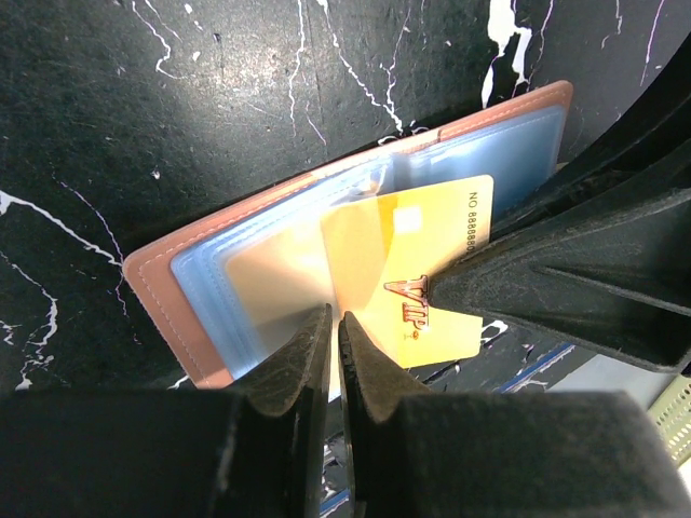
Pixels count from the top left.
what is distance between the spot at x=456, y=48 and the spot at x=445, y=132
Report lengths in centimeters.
2.5

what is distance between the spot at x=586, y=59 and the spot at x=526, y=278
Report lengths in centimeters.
9.3

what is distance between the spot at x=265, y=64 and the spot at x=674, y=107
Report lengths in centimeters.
11.5

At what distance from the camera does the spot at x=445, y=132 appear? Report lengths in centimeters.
13.6

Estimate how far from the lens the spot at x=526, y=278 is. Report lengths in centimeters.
13.4

